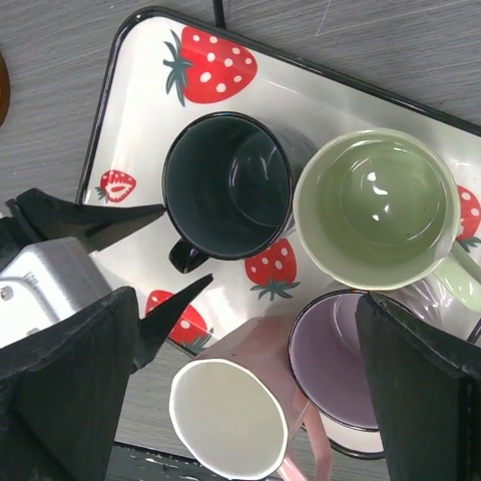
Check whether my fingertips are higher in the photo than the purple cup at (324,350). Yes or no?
yes
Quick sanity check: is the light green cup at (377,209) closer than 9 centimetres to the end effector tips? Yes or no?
no
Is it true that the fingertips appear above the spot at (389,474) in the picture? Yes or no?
yes
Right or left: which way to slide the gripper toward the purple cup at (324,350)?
right
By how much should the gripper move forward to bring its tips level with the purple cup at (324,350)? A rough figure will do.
5 centimetres
